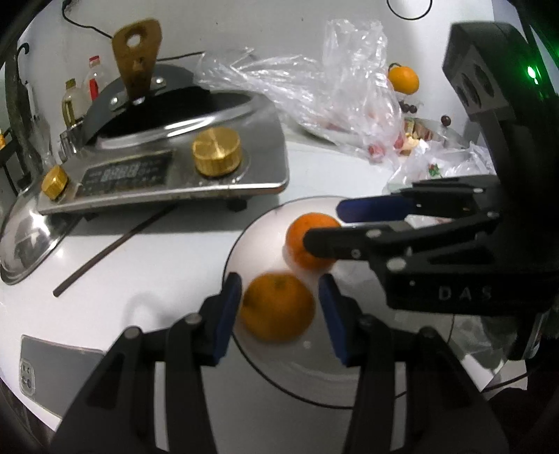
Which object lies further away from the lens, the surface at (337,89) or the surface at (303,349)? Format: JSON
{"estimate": "surface at (337,89)"}
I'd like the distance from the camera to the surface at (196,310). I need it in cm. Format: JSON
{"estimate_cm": 14.9}
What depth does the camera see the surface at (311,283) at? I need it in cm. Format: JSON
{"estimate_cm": 15.5}
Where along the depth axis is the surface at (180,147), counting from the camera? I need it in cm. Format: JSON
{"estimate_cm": 18.7}
